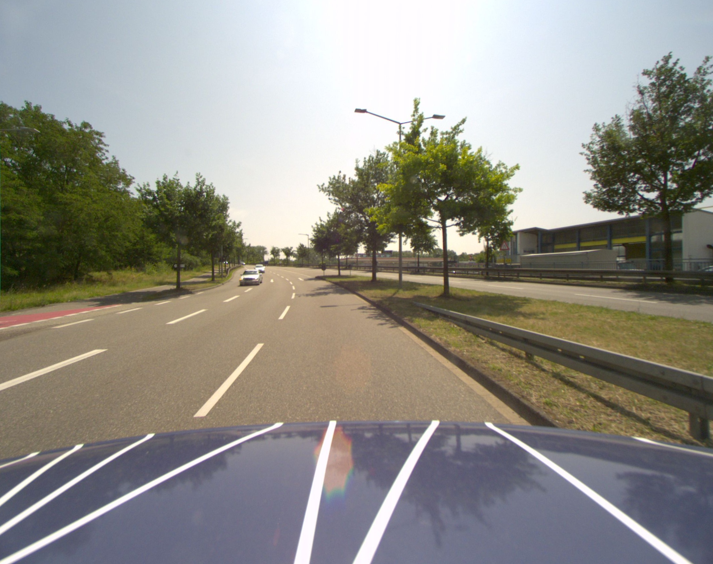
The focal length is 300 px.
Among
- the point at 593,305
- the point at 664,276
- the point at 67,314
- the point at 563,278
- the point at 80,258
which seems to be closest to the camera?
the point at 593,305

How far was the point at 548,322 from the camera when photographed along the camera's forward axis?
7.91 meters

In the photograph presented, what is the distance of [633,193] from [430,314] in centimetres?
1321

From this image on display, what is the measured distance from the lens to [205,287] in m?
24.2

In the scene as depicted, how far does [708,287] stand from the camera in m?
15.2

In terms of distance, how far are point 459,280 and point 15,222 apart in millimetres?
30350

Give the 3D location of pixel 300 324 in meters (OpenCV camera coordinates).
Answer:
(-1.67, 1.22, 8.79)

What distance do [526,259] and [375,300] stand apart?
19867 mm

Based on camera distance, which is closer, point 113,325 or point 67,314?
point 113,325

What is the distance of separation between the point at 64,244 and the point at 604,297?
103 feet

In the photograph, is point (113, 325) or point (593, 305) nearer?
point (113, 325)

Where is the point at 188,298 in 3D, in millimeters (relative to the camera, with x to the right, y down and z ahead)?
(-10139, 994, 17452)

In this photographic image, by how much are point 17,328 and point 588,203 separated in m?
24.8

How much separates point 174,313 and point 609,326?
13464 mm

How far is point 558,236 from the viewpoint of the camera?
1541 inches

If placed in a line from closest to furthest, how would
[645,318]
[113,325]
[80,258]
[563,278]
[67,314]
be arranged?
1. [645,318]
2. [113,325]
3. [67,314]
4. [563,278]
5. [80,258]

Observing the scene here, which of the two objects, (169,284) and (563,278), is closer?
(563,278)

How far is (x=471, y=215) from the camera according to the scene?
10477 millimetres

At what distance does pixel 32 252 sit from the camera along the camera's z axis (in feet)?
59.8

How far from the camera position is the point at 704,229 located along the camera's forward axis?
26372 mm

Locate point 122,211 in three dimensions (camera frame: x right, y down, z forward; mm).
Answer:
(-19883, -5992, 23879)

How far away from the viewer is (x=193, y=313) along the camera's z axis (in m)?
11.5

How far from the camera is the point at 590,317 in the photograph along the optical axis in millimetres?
8136
